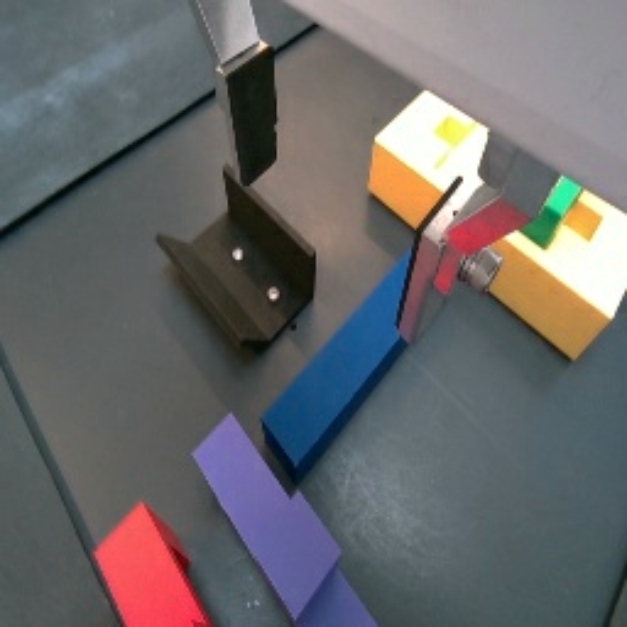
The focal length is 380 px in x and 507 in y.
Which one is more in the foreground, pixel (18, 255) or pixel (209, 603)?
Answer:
pixel (209, 603)
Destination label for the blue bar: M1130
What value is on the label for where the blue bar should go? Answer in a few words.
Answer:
M1130
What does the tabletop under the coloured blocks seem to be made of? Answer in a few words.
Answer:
Dark, smooth sheet material
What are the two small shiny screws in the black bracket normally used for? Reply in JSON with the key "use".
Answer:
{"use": "fastening a part in place"}
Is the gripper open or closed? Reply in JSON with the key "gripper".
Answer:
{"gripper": "open"}
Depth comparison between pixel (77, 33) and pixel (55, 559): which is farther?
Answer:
pixel (77, 33)
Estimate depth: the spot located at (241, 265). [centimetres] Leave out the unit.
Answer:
36.8
